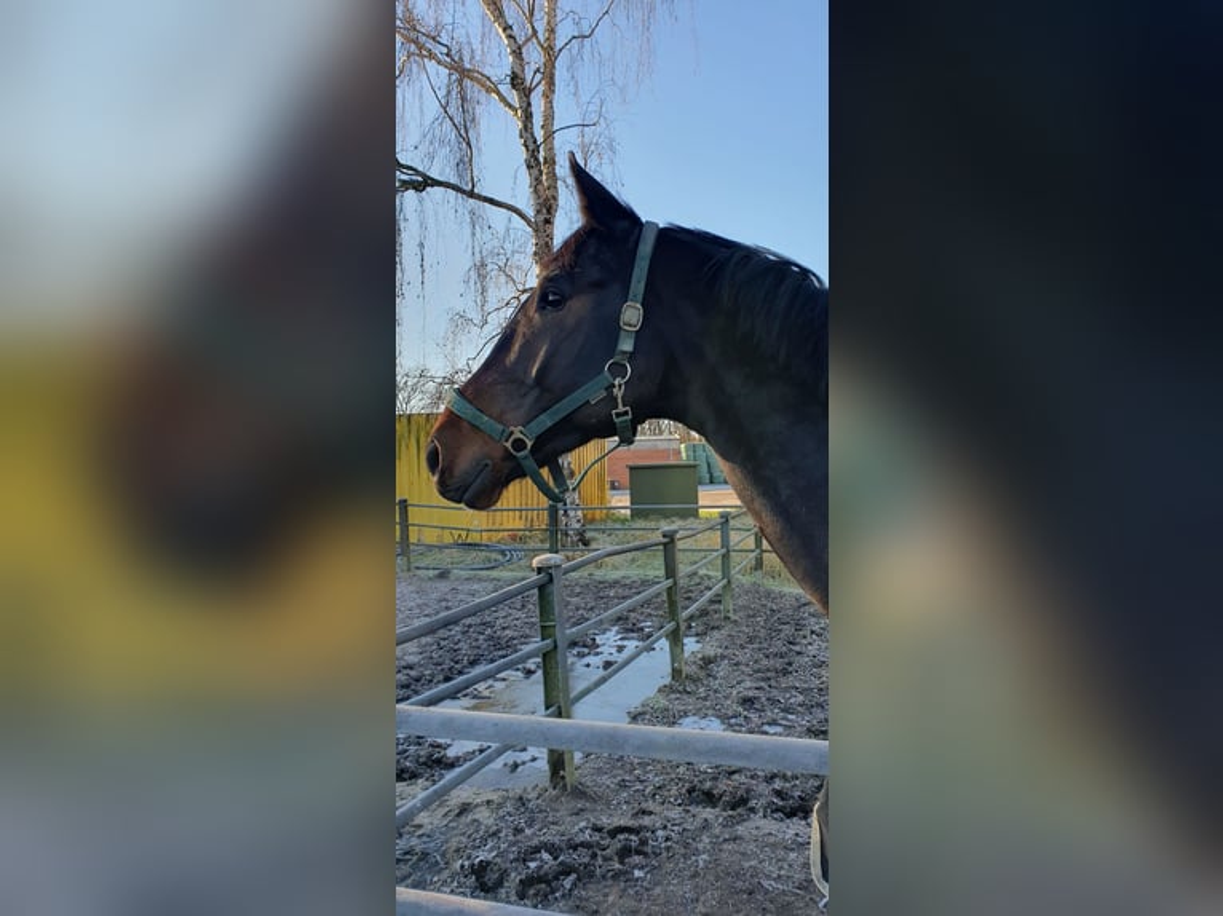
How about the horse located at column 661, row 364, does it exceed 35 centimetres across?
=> Yes
